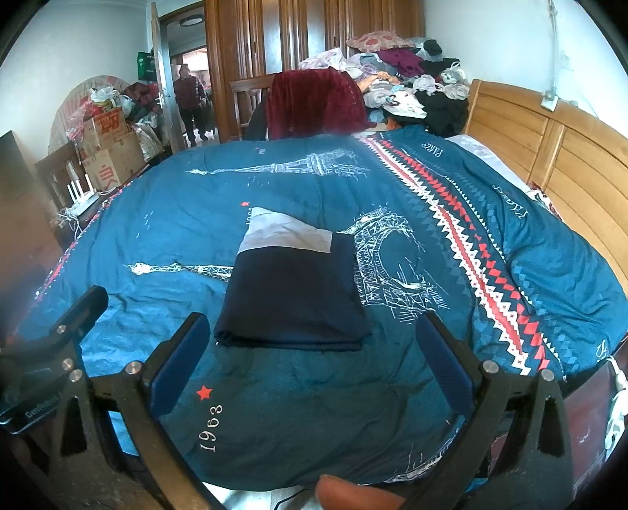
**Question:** Is the bed near [157, 283] at less than 90 centimetres from the camera?
**Answer:** Yep

**Question:** How far back from the lens is pixel [180, 81], in centimetres?
**Answer:** 193.8 centimetres

**Question:** Find out if the navy garment near [291, 298] is farther than 30 centimetres from the camera
**Answer:** Yep

**Question:** Give me the range from the camera to pixel [331, 228]. [centimetres]
**Answer:** 57.7 centimetres

**Question:** From the camera, how far is pixel [475, 297], in centimetres?
**Answer:** 38.1 centimetres

